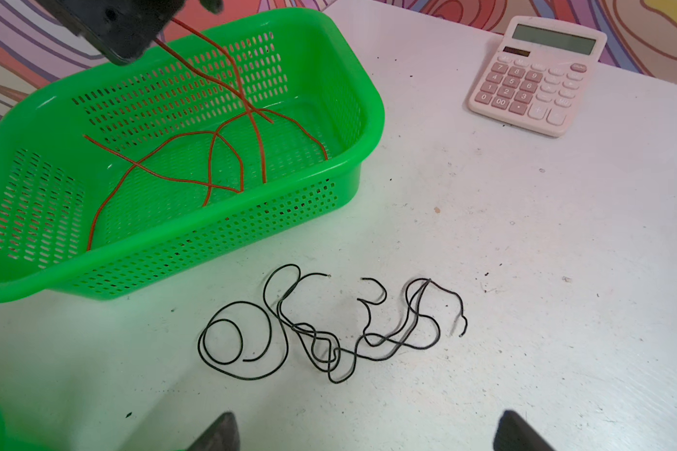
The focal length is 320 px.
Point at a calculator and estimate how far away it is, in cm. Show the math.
Position in the image: (536, 74)
Endpoints: (493, 54), (584, 89)
Apparent size = √((584 - 493)² + (89 - 54)²) = 97 px
True size ≈ 11.7 cm
Depth = focal length · true size / apparent size = 320 · 11.7 / 97 = 38.6 cm
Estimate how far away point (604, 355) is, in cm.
26.5
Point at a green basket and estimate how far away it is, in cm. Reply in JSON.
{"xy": [46, 176], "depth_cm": 35.8}
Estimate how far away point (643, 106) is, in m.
0.389
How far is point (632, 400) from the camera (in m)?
0.248
